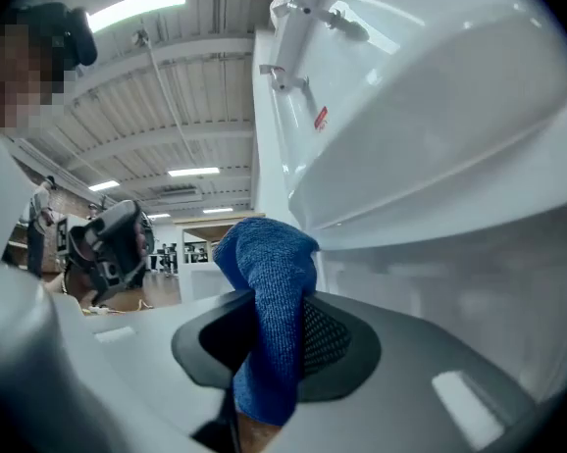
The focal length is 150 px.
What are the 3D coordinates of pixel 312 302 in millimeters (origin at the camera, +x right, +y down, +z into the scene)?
(16, 42, 78)

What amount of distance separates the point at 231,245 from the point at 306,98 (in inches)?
9.26

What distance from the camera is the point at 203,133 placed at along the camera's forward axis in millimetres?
2413

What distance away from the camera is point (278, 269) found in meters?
0.09

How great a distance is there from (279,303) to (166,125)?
3.70 m

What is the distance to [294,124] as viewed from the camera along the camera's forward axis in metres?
0.22

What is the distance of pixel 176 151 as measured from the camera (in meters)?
2.79

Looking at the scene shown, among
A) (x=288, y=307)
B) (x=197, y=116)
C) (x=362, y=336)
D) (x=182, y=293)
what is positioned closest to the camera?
(x=362, y=336)

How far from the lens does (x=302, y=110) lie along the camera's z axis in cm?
20.0

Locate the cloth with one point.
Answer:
[274,305]

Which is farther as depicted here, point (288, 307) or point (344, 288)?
point (344, 288)

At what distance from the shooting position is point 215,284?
307 mm

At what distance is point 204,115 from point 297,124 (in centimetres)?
316.8

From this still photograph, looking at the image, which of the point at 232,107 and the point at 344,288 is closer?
the point at 344,288

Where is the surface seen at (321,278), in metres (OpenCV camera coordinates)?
(0.056, 0.078, 0.213)

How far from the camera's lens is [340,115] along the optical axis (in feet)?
0.41

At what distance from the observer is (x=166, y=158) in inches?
113.84

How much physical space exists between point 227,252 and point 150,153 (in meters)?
4.25
